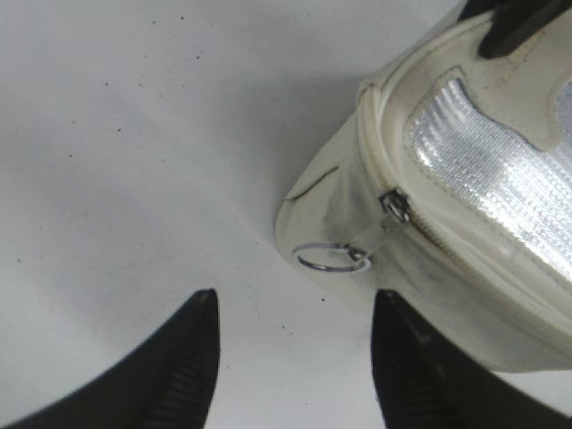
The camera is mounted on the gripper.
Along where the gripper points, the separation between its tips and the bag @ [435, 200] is 3.3cm.
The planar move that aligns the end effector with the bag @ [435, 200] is 4.6cm right and 2.1cm up.
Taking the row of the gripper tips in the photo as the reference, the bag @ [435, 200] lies above it.
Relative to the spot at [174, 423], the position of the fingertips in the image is higher.
